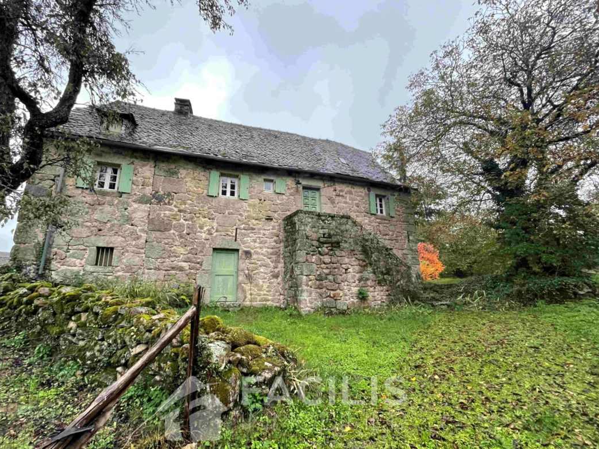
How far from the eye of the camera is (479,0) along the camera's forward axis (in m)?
7.74

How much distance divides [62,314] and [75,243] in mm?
3934

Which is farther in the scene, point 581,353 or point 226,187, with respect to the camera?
point 226,187

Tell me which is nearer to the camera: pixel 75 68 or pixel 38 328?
pixel 38 328

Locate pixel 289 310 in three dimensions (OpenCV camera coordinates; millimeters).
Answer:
(-294, 2425, 7428)

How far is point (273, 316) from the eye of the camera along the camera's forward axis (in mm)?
6963

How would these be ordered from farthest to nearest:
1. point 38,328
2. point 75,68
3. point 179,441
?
point 75,68
point 38,328
point 179,441

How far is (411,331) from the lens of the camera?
569cm

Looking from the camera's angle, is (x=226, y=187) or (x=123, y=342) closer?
(x=123, y=342)

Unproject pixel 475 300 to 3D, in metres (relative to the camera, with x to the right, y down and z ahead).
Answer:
(5.04, 2.18, 7.90)

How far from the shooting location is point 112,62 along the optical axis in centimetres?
466

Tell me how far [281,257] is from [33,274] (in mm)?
6541

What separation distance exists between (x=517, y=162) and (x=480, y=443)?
823 centimetres

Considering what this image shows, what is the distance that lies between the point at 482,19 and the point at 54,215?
39.4ft

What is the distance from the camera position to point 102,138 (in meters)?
7.20

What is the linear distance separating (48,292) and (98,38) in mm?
4847

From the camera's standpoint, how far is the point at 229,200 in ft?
28.1

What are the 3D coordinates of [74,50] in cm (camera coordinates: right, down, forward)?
(-394, -303, 439)

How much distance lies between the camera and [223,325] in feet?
11.0

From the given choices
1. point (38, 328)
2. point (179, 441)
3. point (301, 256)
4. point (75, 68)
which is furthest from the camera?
point (301, 256)

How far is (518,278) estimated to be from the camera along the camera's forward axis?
306 inches

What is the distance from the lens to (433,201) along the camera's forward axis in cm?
1056

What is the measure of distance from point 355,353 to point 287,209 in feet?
18.8
